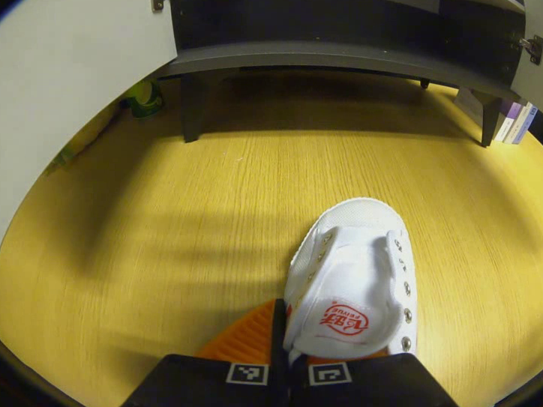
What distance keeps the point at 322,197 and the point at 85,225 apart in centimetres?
27.2

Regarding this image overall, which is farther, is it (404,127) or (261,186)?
(404,127)

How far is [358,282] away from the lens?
11.9 cm

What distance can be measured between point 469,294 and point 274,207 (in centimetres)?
21.4

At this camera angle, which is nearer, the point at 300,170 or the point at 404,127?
the point at 300,170

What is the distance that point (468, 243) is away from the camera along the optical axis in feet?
0.591

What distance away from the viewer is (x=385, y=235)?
0.141 m

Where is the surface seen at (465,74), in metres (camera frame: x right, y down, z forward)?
(0.240, -0.181, 0.182)

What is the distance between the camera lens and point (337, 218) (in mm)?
171

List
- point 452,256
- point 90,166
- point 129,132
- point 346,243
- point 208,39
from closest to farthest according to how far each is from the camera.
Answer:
point 346,243, point 452,256, point 208,39, point 90,166, point 129,132

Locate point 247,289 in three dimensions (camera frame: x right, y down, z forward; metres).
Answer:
(-0.020, 0.076, 0.175)

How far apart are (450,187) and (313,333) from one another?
0.817 ft

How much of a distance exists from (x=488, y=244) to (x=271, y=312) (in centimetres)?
23.6

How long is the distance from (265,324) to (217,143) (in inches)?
9.77

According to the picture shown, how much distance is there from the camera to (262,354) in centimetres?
8.7

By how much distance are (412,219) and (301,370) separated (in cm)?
19.2

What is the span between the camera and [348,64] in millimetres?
186

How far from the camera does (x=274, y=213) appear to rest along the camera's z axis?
0.221 m

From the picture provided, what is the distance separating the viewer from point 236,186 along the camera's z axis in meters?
0.245

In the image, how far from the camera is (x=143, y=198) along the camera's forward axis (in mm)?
239

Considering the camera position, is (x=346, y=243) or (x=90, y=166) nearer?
(x=346, y=243)

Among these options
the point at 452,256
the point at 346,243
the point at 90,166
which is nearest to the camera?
the point at 346,243

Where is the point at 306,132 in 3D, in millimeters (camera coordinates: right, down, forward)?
(45, -106, 299)
